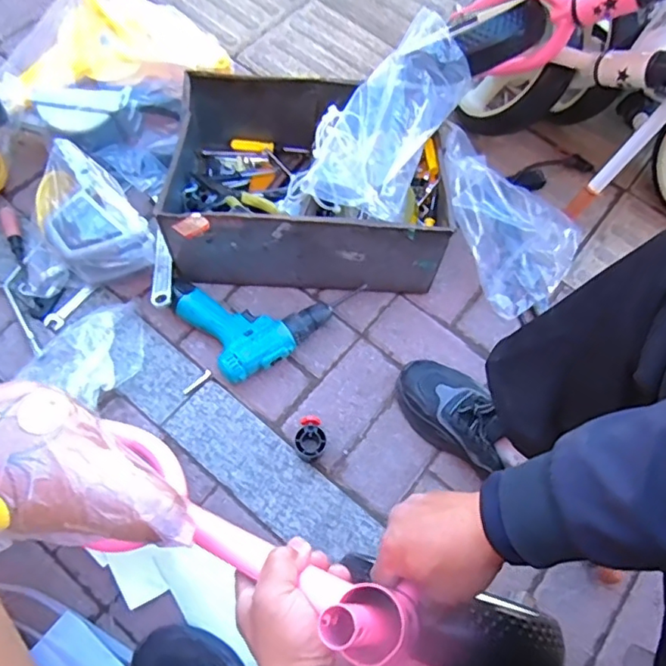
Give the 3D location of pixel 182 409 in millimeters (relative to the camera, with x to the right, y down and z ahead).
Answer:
(-214, 110, 796)

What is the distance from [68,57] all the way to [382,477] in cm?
78.7

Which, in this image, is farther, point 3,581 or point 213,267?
point 213,267

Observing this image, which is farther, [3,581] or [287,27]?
[287,27]

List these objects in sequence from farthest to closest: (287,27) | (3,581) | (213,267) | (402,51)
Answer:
(287,27)
(213,267)
(402,51)
(3,581)

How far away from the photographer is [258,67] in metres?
1.05

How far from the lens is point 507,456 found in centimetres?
68.3

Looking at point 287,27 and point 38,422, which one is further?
point 287,27

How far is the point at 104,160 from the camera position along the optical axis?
868 millimetres

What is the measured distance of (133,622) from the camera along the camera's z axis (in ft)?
2.24

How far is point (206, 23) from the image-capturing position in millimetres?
1087

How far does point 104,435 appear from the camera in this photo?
0.46 meters

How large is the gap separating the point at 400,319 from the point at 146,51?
0.59m

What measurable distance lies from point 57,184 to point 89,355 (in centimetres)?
24.3

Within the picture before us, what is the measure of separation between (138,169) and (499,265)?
0.59 meters

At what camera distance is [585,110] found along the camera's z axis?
3.343ft

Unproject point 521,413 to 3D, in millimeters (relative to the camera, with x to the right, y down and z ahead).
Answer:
(211, 90, 626)

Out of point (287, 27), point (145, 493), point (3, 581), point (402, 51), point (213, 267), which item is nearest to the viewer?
point (145, 493)

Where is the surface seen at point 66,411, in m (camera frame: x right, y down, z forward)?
(-0.222, 0.065, 0.465)

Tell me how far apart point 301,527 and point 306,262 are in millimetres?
369

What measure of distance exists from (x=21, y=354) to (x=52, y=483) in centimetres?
43.2

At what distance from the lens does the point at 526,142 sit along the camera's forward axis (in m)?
1.03

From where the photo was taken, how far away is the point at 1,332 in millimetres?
810
